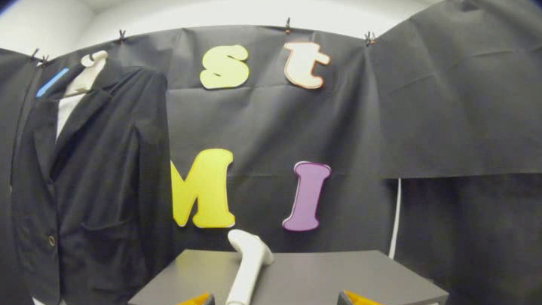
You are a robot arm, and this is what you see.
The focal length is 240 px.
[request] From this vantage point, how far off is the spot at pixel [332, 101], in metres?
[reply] approximately 0.940 m
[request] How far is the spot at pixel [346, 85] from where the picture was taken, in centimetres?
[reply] approximately 93.7 cm
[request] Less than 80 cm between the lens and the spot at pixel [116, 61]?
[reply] yes
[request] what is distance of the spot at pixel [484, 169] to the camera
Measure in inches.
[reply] approximately 16.9 in
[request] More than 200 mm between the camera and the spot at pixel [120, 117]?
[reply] yes
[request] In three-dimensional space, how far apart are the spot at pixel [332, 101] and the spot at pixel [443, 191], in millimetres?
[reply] approximately 566 mm
